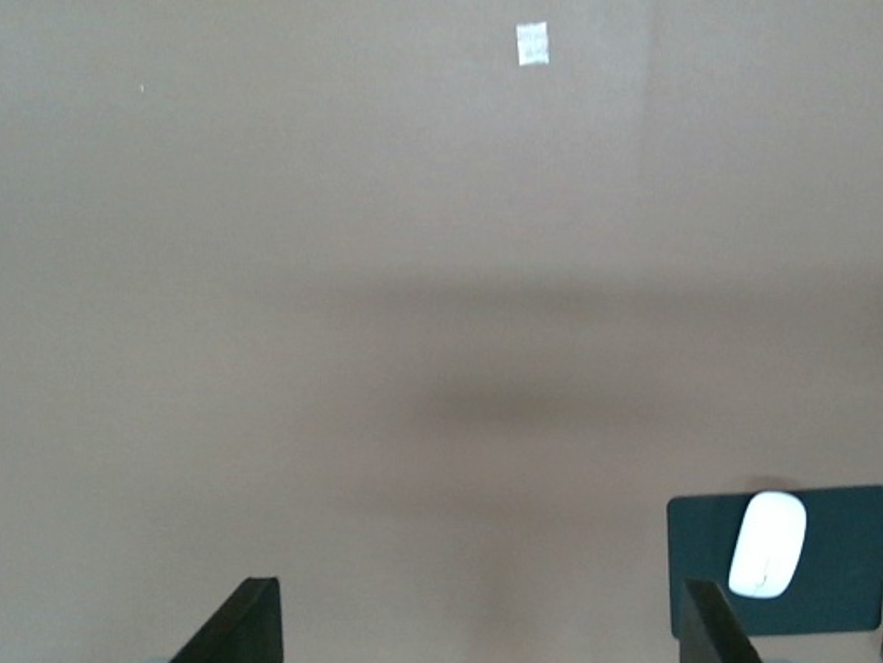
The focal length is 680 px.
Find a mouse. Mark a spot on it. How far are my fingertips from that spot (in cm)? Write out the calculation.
Where the fingertips would meet: at (482, 594), depth ≈ 16.4 cm
Mouse: at (773, 527), depth ≈ 62.5 cm
Forward = object depth - fingertip depth = 62.5 - 16.4 = 46.1 cm
Right of the fingertips ≈ 24.1 cm
Down from the fingertips ≈ 11.3 cm
Total distance = √(forward² + right² + down²) = √(46.1² + 24.1² + 11.3²) = 53.2 cm
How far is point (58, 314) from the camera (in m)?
0.625
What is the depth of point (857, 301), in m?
0.581
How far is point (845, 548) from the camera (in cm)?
64.4
